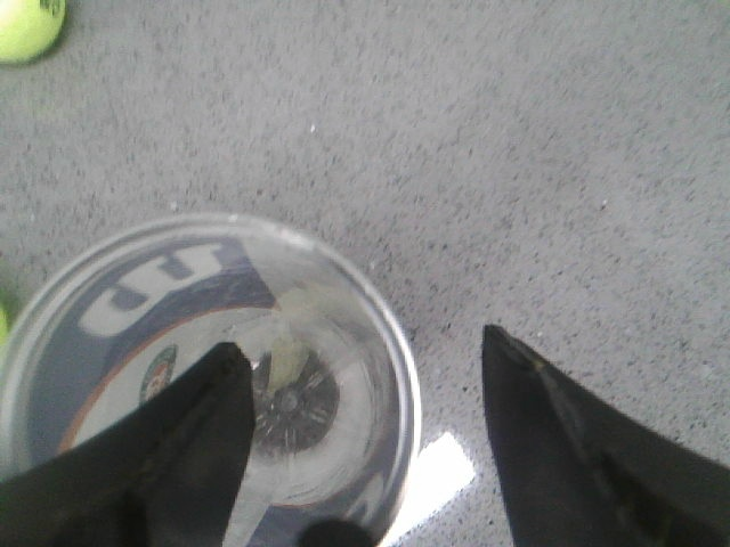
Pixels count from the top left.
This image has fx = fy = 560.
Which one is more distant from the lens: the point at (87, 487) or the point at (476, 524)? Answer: I think the point at (476, 524).
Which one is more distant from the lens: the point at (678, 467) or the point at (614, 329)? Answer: I think the point at (614, 329).
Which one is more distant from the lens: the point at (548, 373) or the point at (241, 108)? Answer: I think the point at (241, 108).
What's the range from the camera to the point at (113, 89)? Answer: 335 mm from the camera.
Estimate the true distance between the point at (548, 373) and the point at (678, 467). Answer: They're about 28 mm apart.
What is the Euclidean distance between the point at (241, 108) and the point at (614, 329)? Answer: 259 mm
